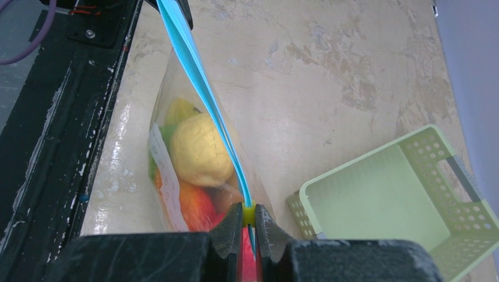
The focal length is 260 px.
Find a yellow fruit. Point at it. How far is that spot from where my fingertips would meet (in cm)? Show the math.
Where the fingertips would meet: pixel (250, 207), depth: about 14.6 cm
Yellow fruit: pixel (202, 161), depth: about 23.5 cm
Ahead = object depth - fingertip depth = 23.5 - 14.6 = 8.9 cm
Right of the fingertips: about -4.6 cm
Down from the fingertips: about -2.0 cm
Distance = sqrt(ahead^2 + right^2 + down^2) = sqrt(8.9^2 + (-4.6)^2 + (-2.0)^2) = 10.2 cm
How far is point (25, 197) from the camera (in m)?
0.329
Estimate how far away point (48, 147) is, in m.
0.355
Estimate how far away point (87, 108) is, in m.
0.387
